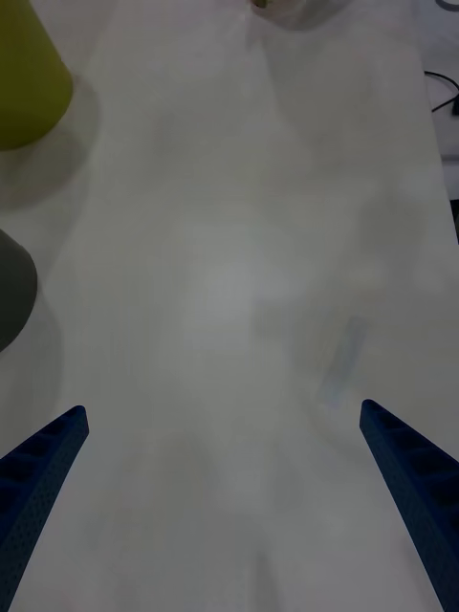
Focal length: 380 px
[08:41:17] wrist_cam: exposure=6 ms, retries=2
### Estimate the distance from the camera to the point at x=198, y=32. Give it in inches. Number only.
19.7

### Distance from camera: which is greater, the point at x=100, y=247 or the point at x=234, y=460?
point at x=100, y=247

### what depth is the green bin at pixel x=24, y=77 at
Give it in inches. Number only.
17.0

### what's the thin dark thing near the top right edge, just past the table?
it looks like a thin black cable.

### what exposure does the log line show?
6 ms

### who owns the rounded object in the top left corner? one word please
unknown

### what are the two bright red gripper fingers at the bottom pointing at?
the gripper fingers aren't red, they're dark blue, and they point toward the mostly empty white surface.

### Kindly provide the distance between the point at x=198, y=32 and the green bin at pixel x=24, y=77. Give it in inches. Number only.
9.1

